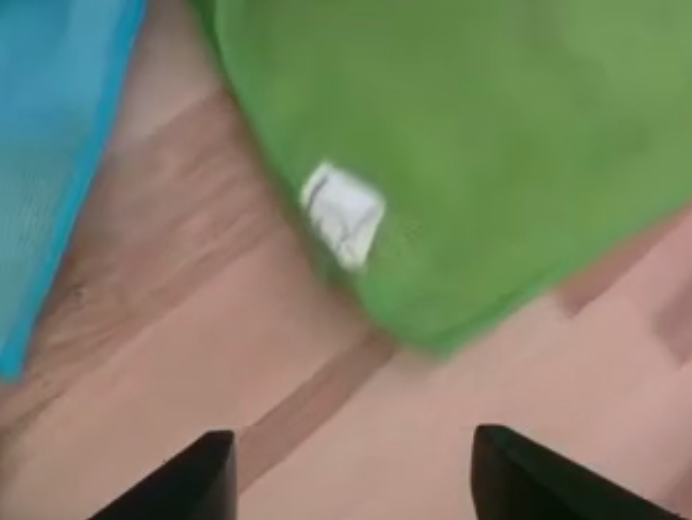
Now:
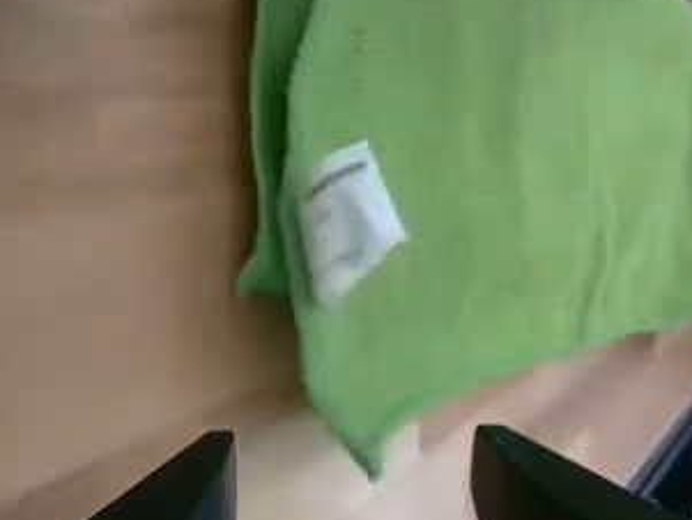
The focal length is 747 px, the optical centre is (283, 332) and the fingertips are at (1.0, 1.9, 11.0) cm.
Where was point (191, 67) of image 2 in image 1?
[229, 169]
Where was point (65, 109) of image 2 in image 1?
[165, 240]
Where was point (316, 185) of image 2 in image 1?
[307, 205]
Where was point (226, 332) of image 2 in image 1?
[331, 307]
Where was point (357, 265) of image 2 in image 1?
[357, 238]
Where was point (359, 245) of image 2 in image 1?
[346, 227]
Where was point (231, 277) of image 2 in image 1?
[315, 274]
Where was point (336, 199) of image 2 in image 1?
[320, 207]
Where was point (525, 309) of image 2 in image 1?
[660, 147]
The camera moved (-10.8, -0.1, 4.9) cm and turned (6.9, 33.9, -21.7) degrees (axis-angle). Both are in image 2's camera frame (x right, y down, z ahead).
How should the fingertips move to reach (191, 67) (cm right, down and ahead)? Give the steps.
In image 1: (229, 169)
Lens distortion: small
Without the rotation = (229, 169) rotated by (-6.9, -33.9, 21.7) degrees = (-210, 130)
Parallax in x = -210 − 191 = -401 px
Pixels from centre = -210 − 283 = -493 px
Depth = (focal length × move right − pixels from centre × move ahead) / parallax = (747 × (-10.8) − (-493) × 4.9) / (-401) = (-8067.6 − (-2415.7)) / (-401) = -5651.9 / (-401) = 14.1 cm
Right of the camera = (x − centre x) × depth / focal length = (191 − 283) × 14.1 / 747 = -1.7 cm
Down from the camera = (y − centre y) × depth / focal length = (67 − 332) × 14.1 / 747 = -5.0 cm
From the fingertips = (right, down, depth) − fingertips = (-1.7, -5.0, 14.1) − (1.0, 1.9, 11.0) = (-2.7, -6.9, 3.1) cm
Between the fingers? no
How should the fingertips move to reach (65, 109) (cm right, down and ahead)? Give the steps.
In image 1: (165, 240)
Lens distortion: small
Without the rotation = (165, 240) rotated by (-6.9, -33.9, 21.7) degrees = (-345, 166)
Parallax in x = -345 − 65 = -410 px
Pixels from centre = -345 − 283 = -628 px
Depth = (focal length × move right − pixels from centre × move ahead) / parallax = (747 × (-10.8) − (-628) × 4.9) / (-410) = (-8067.6 − (-3077.2)) / (-410) = -4990.4 / (-410) = 12.2 cm
Right of the camera = (x − centre x) × depth / focal length = (65 − 283) × 12.2 / 747 = -3.6 cm
Down from the camera = (y − centre y) × depth / focal length = (109 − 332) × 12.2 / 747 = -3.6 cm
From the fingertips = (right, down, depth) − fingertips = (-3.6, -3.6, 12.2) − (1.0, 1.9, 11.0) = (-4.6, -5.5, 1.2) cm
Between the fingers? no
